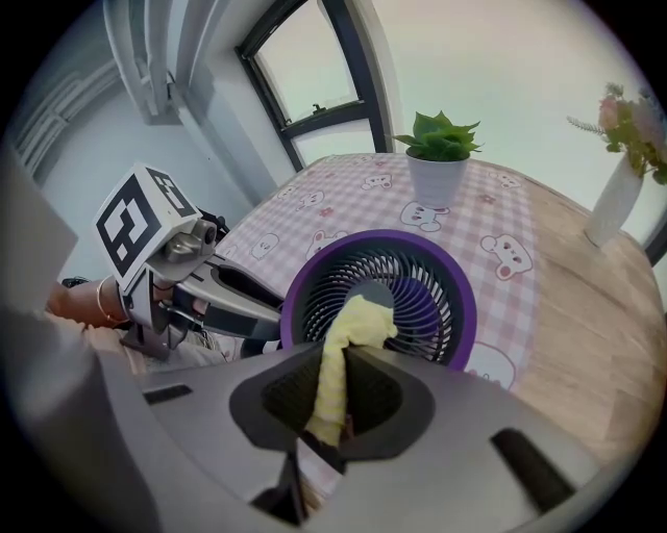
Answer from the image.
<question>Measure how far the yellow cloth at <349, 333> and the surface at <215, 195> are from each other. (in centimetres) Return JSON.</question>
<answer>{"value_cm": 216.8}</answer>
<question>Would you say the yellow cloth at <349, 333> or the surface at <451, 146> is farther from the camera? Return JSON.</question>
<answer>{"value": "surface at <451, 146>"}</answer>
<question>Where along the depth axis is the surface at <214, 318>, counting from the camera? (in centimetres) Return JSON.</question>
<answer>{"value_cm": 9.8}</answer>
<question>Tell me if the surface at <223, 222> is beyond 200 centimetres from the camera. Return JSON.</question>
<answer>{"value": false}</answer>
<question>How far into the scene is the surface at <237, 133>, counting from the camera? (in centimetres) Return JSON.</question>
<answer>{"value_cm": 97.5}</answer>
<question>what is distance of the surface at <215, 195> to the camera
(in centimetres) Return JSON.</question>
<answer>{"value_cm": 148.7}</answer>
